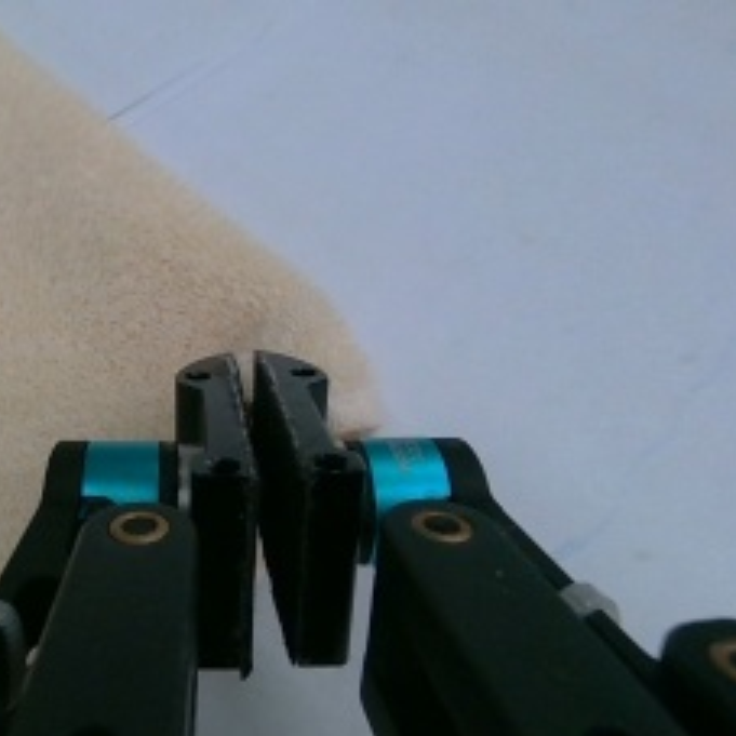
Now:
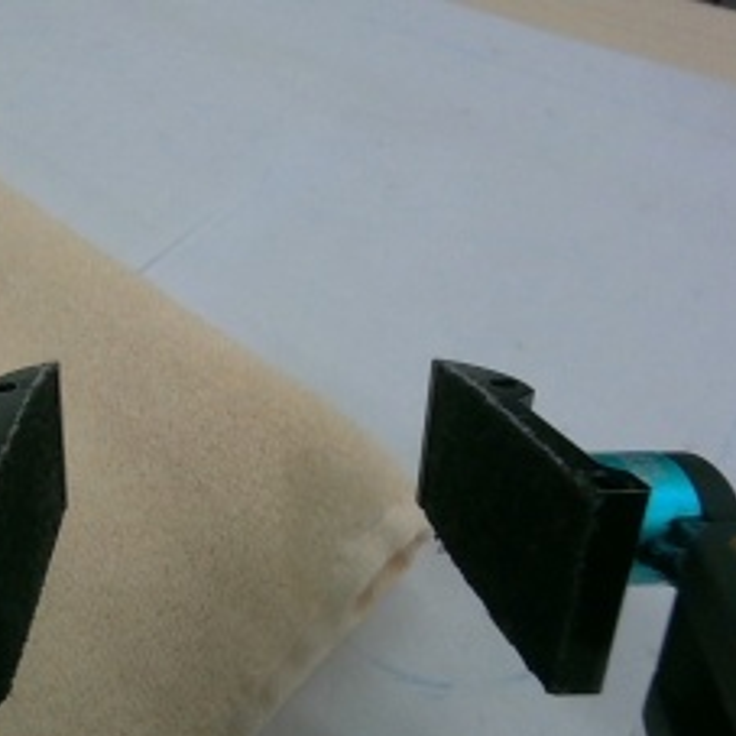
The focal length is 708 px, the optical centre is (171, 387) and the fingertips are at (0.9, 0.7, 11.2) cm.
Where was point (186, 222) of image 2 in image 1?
[170, 69]
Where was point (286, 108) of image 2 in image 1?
out of view
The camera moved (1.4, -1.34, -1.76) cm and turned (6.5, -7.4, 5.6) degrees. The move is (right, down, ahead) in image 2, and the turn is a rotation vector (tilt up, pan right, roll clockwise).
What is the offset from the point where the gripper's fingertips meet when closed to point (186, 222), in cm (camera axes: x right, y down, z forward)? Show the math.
Match in image 1: (170, 69)
Lens distortion: small
Without the rotation = (170, 69) rotated by (-6.5, 7.4, -5.6) degrees = (234, 157)
Shift in y = 157 - 222 = -65 px
Pixels from centre = 157 - 387 = -230 px
Depth = (focal length * move down - pixels from centre * move ahead) / shift = (708 * (-1.34) - (-230) * (-1.76)) / (-65) = (-948.72 - 404.8) / (-65) = -1353.52 / (-65) = 20.8 cm
Right of the camera = (x - centre x) * depth / focal length = (186 - 171) * 20.8 / 708 = 0.4 cm
Down from the camera = (y - centre y) * depth / focal length = (222 - 387) * 20.8 / 708 = -4.8 cm
From the fingertips = (right, down, depth) - fingertips = (0.4, -4.8, 20.8) - (0.9, 0.7, 11.2) = (-0.5, -5.5, 9.6) cm
Between the fingers? no
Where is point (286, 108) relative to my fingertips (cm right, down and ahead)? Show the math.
Match in image 1: out of view, so can't triangulate
Depth ~ 22.8 cm
Right of the camera ~ 3.8 cm
Down from the camera ~ -9.1 cm
From the fingertips = (right, down, depth) - fingertips = (3.8, -9.1, 22.8) - (0.9, 0.7, 11.2) = (2.9, -9.8, 11.6) cm
Between the fingers? no
